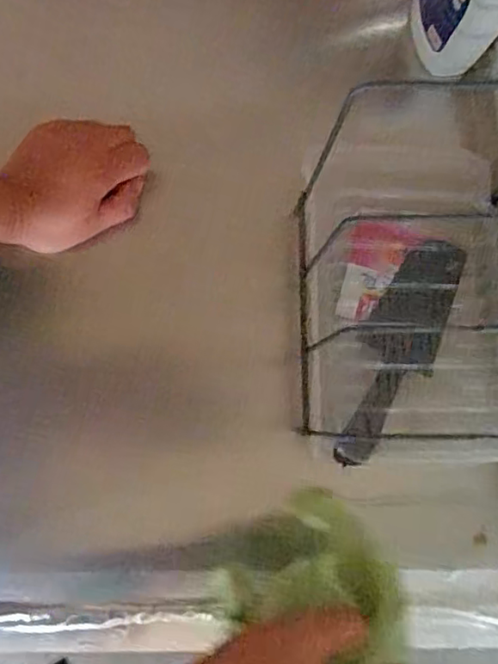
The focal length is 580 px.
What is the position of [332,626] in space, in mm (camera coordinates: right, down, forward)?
(41, 147, 319)

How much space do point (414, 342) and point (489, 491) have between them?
121 millimetres

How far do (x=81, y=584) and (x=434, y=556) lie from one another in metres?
0.250

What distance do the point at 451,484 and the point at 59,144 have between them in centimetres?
37.3

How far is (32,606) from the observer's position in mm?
413

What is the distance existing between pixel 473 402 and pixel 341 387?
0.304 feet

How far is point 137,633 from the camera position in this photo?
1.351ft

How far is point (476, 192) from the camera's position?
0.426 meters

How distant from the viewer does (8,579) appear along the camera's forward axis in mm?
425

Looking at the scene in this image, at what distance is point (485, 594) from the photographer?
0.434 metres

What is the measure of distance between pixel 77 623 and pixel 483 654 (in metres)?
0.275

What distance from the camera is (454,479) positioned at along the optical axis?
434 millimetres

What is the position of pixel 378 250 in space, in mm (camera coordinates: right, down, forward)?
(94, -64, 428)

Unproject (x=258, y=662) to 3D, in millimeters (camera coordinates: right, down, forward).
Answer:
(3, 158, 304)

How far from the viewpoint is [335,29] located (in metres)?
0.698

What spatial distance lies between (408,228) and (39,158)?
0.904 feet

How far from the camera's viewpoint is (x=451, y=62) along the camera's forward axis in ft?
1.462

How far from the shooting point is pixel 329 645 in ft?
1.023
